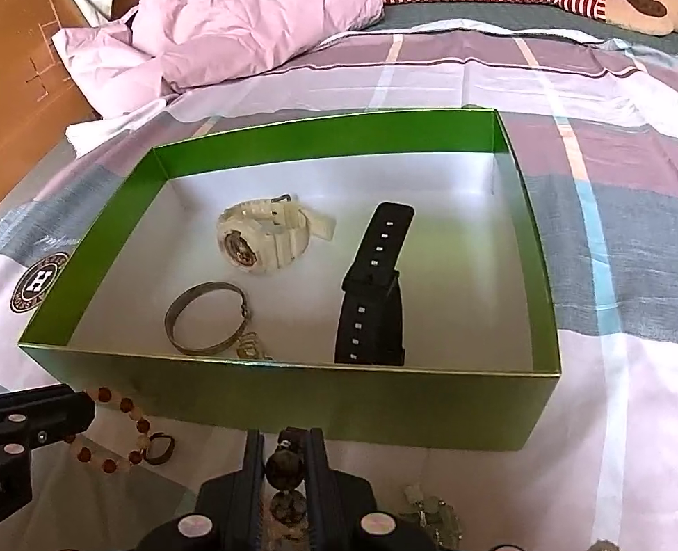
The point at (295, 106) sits 0.502 m from the camera.
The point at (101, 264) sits 0.274 m from the camera.
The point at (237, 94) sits 0.579 m from the camera.
